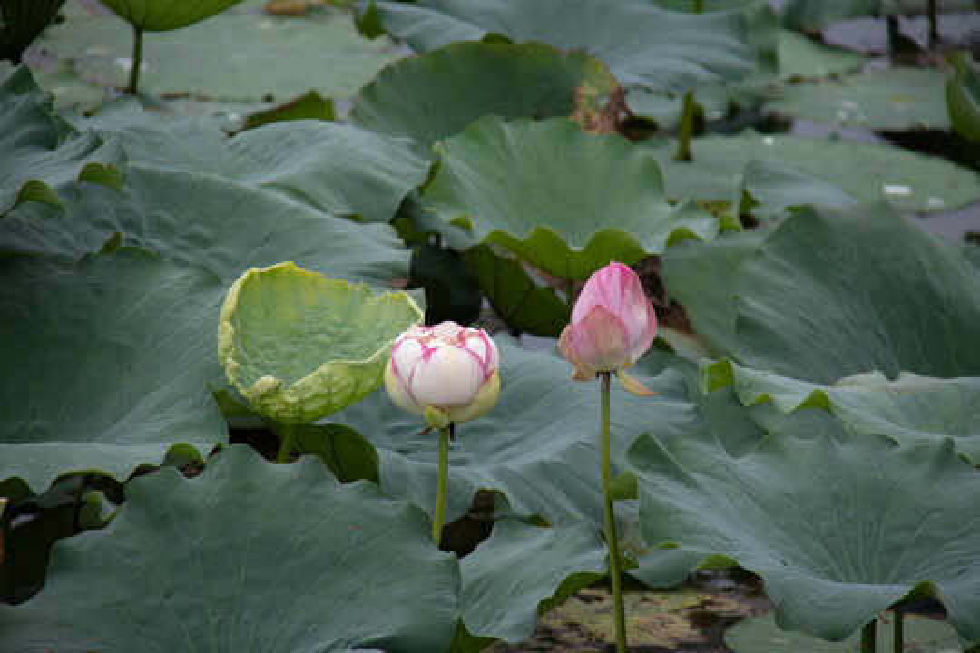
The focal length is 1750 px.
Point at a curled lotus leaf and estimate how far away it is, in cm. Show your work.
Pixel: (307, 340)
Endpoints: (218, 349), (420, 321)
Span in pixels = √((420 − 218)² + (349 − 321)²) = 204 px
Real span ≈ 20.1 cm
Depth = focal length × real span ÷ span in pixels = 1750 × 20.1 ÷ 204 = 172.4 cm
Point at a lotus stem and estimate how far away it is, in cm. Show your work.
Pixel: (441, 487)
Endpoints: (436, 545), (445, 427)
Span in pixels = √((445 − 436)² + (545 − 427)²) = 118 px
Real span ≈ 10.7 cm
Depth = focal length × real span ÷ span in pixels = 1750 × 10.7 ÷ 118 = 158.7 cm
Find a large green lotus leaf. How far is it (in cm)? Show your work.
Pixel: (525, 439)
Endpoints: (380, 458), (699, 418)
Span in pixels = √((699 − 380)² + (458 − 418)²) = 321 px
Real span ≈ 34.1 cm
Depth = focal length × real span ÷ span in pixels = 1750 × 34.1 ÷ 321 = 185.9 cm
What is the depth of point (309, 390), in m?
1.636
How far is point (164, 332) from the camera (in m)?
1.797
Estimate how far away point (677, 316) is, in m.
2.469
